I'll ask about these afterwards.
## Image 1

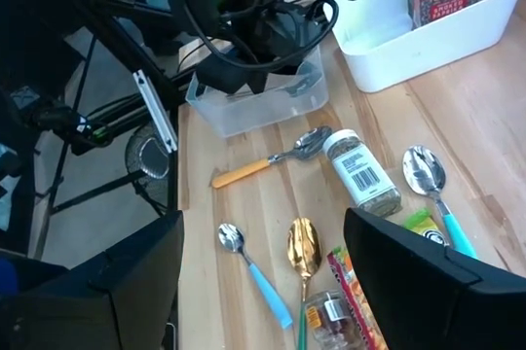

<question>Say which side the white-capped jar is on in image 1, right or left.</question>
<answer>Right</answer>
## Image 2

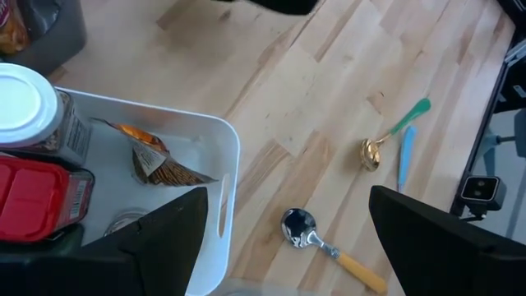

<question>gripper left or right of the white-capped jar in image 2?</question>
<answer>Right</answer>
